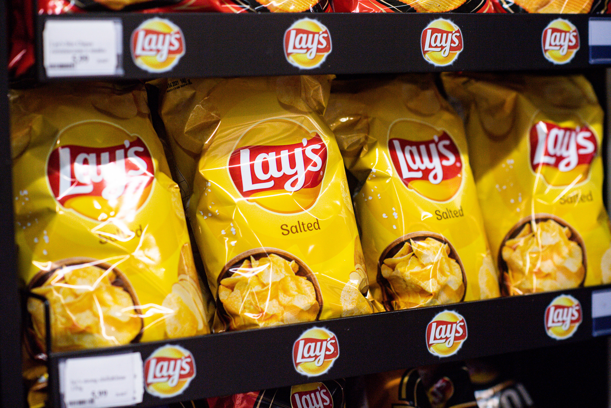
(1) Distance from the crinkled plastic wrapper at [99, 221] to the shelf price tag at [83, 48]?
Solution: 15.3 cm.
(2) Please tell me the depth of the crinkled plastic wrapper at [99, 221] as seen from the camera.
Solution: 64.0 cm.
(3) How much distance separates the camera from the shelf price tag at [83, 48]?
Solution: 58.0 cm.
